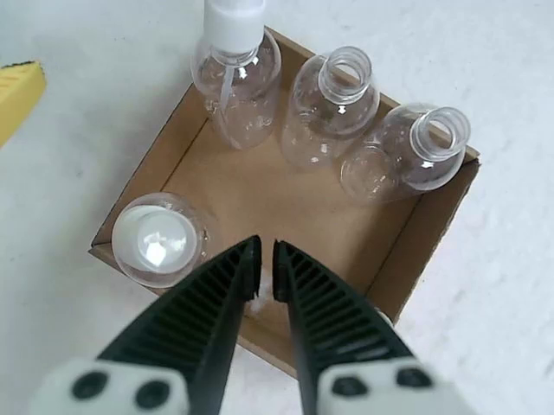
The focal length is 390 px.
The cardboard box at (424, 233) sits 24.2 cm from the camera.
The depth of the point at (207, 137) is 26.7 cm.
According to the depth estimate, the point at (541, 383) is 26.3 cm from the camera.
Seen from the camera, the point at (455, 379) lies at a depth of 26.0 cm.
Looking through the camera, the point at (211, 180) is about 26.2 cm away.
